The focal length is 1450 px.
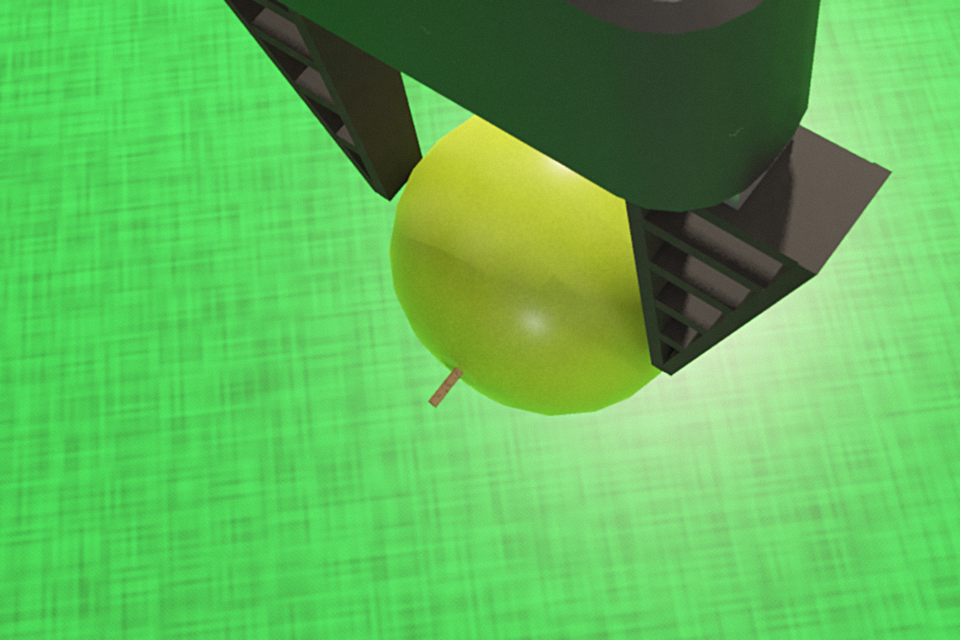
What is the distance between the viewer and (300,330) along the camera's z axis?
0.533 metres

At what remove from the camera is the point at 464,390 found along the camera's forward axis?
20.48 inches

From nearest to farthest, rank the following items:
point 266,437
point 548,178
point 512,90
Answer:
point 512,90 < point 548,178 < point 266,437

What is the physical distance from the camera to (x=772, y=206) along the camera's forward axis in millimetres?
228

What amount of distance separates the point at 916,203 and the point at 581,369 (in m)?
0.283

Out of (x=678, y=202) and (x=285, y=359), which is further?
(x=285, y=359)

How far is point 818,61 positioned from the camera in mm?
586

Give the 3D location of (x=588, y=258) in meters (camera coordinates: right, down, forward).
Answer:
(0.023, -0.013, 0.306)

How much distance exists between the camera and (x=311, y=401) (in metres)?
0.519

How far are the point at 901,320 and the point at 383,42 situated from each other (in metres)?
0.345

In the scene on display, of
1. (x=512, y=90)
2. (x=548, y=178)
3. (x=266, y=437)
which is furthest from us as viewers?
(x=266, y=437)

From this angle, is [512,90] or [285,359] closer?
[512,90]

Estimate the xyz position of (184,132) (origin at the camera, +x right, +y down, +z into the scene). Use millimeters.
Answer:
(-118, -75, 576)

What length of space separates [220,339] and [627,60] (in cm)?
36.5

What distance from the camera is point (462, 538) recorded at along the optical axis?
494 mm

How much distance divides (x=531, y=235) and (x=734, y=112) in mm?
110

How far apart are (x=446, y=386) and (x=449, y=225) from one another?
4.0 cm

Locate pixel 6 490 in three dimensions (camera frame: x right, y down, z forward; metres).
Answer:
(-0.166, 0.060, 0.506)

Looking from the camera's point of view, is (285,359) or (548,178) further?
(285,359)

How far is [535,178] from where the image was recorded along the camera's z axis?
1.013 feet

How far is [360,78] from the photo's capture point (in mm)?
306

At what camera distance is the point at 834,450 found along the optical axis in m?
0.506

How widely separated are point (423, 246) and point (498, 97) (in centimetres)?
10.0
